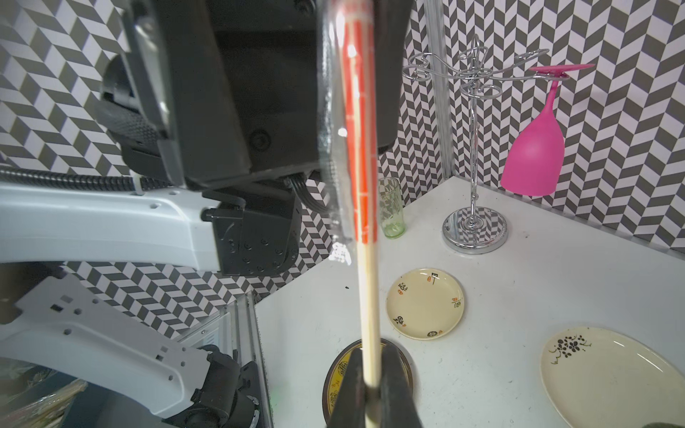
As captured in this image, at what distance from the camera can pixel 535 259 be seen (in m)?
0.49

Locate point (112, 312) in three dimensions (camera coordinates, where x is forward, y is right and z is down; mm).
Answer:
(274, -283, 96)

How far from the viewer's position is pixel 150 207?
17.9 centimetres

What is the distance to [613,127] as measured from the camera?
15.91 inches

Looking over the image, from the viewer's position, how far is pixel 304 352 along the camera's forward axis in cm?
47.7

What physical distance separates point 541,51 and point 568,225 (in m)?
0.34

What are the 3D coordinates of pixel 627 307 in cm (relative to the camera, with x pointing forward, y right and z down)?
(38.1, 42.9, 12.5)

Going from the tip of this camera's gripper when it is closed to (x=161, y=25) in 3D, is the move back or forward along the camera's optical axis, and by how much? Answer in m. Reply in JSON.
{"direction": "back", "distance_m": 0.041}

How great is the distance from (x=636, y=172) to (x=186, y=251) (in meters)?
0.65

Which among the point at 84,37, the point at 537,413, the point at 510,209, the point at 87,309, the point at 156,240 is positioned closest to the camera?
the point at 156,240

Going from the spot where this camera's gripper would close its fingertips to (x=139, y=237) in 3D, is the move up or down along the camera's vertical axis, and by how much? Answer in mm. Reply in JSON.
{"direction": "up", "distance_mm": 41}

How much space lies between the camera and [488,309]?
1.451 ft

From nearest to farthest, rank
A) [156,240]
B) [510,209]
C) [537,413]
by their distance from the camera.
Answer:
[156,240], [537,413], [510,209]

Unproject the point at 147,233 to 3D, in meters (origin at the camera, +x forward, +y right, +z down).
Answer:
(0.184, -0.163, 0.008)

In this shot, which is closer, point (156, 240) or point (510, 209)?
point (156, 240)

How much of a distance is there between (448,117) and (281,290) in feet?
2.16

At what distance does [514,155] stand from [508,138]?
0.21 metres

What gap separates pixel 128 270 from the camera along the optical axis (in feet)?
1.68

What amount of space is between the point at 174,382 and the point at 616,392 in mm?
568

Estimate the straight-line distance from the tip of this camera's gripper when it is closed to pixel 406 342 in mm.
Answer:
381

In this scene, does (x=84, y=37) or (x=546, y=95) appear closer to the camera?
(x=84, y=37)

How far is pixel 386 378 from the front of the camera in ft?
0.23

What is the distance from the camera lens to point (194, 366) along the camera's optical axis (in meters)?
0.33

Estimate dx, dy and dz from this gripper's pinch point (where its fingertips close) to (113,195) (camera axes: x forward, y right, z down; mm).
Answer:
(88, -188, -70)

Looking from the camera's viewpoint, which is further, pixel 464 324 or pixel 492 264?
pixel 492 264

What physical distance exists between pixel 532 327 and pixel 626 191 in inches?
11.41

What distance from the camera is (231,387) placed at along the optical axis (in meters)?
0.36
